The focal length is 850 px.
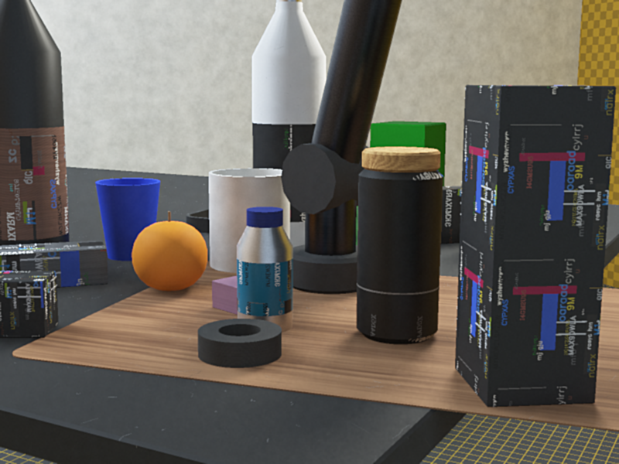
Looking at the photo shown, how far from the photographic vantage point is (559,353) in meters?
0.538

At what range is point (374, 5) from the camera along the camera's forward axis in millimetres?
764

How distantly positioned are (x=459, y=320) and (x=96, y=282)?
414mm

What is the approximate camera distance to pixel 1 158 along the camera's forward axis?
86.8cm

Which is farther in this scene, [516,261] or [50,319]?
[50,319]

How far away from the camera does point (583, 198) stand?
52.2 centimetres

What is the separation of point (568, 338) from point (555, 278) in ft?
0.131

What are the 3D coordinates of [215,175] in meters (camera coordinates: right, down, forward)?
(-0.100, -0.060, 0.911)

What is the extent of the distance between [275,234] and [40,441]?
248 millimetres

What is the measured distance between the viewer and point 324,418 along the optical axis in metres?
0.523

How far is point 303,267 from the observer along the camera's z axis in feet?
2.708

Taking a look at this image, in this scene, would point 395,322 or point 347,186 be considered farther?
point 347,186

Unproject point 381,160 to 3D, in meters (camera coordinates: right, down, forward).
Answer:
(0.055, -0.054, 0.645)

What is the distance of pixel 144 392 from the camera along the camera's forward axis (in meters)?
0.565

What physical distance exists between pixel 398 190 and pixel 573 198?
0.502ft

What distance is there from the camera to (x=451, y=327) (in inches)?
28.16
